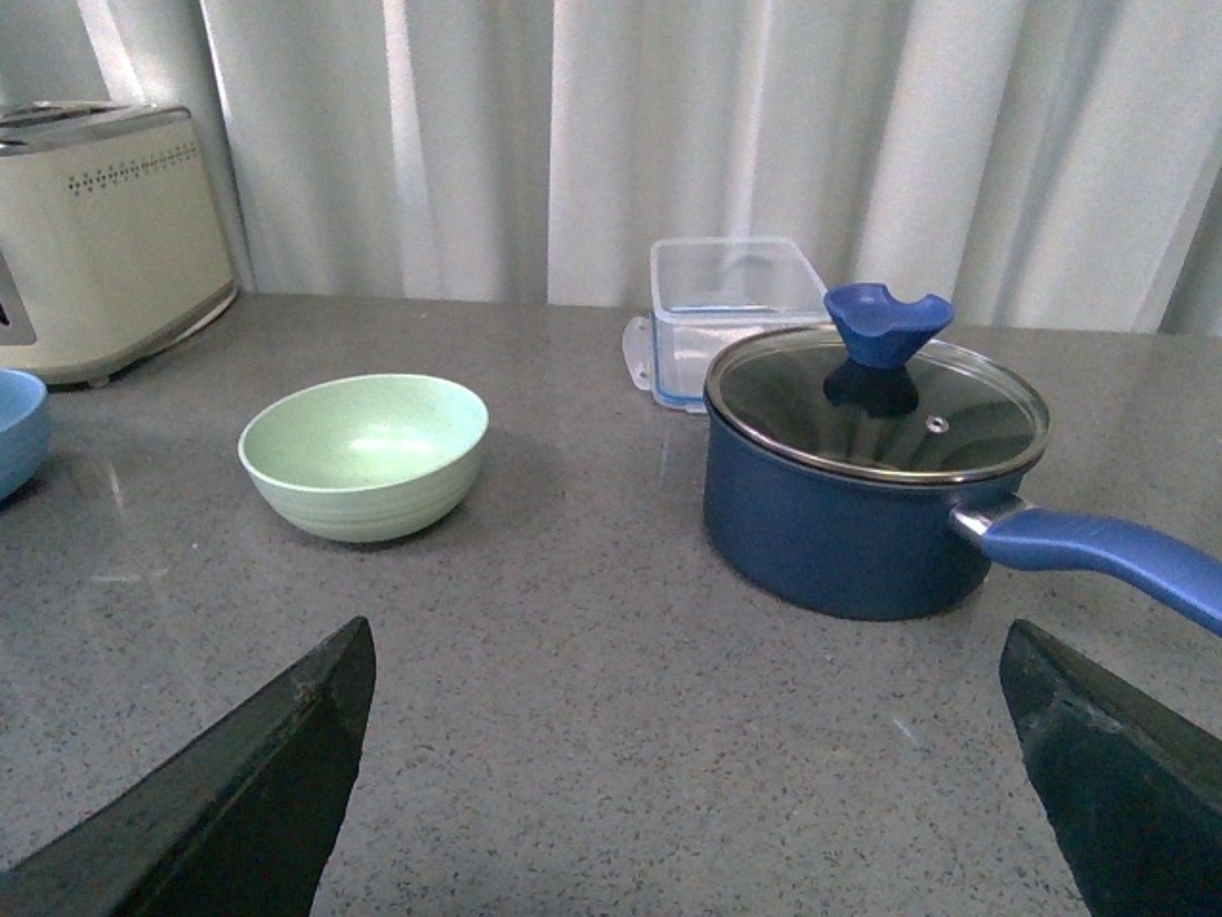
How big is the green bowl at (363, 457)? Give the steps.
Physical size ≈ 12.5 cm
Edges: (241, 458), (480, 458)
Apparent size = 480 - 241 = 239 px
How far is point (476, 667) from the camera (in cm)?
34.9
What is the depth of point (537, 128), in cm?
70.8
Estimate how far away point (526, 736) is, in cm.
31.5
